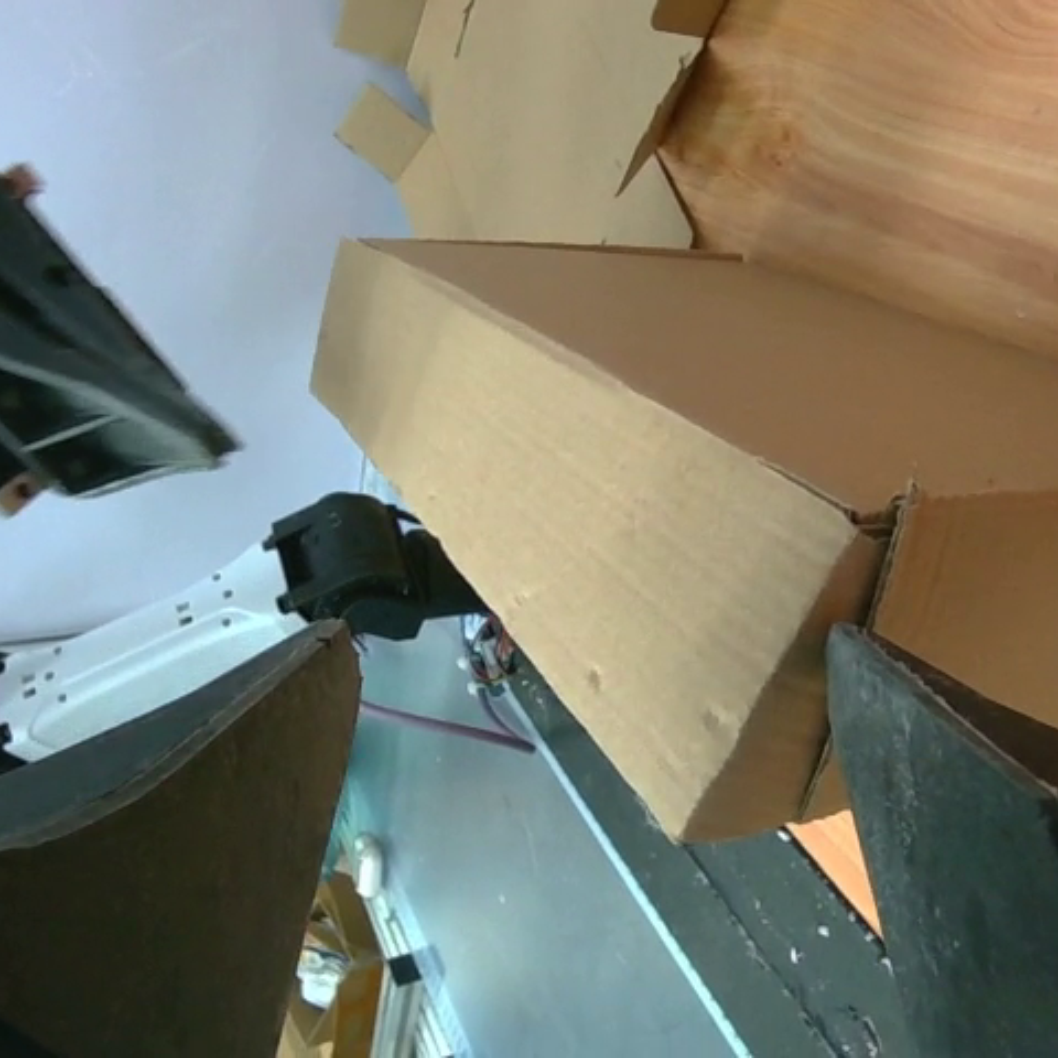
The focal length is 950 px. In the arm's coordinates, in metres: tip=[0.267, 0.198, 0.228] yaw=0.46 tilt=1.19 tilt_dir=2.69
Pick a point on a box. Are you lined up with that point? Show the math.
Box: pixel (719, 461)
Where the gripper would land if lowered straight down: (700, 622)
Error right in the image ≈ -0.001 m
Error up in the image ≈ 0.027 m
Image right, in the arm's axes = (cos(yaw), sin(yaw)) = (cos(0.46), sin(0.46)) = (0.896, 0.444)
Image up, in the arm's axes = (-sin(yaw), cos(yaw)) = (-0.444, 0.896)
Move = error right · image right + error up · image up = -0.001 · (0.896, 0.444) + 0.027 · (-0.444, 0.896) = (-0.013, 0.024) m
New position = tip + move = (0.267, 0.198) + (-0.013, 0.024) = (0.254, 0.222) m
Length of the move = √((-0.013)² + 0.024²) = 0.027 m
Lined up (within 0.02 m)? 0.027 ≥ 0.02, so no
